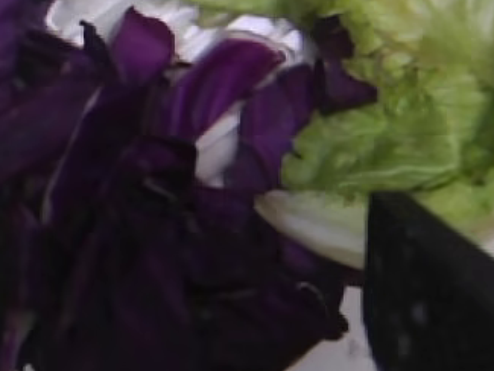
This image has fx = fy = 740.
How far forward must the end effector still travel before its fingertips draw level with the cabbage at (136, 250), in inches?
1.7 in
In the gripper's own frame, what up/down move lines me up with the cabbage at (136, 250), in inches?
down: 1.2 in
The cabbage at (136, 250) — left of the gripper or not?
yes
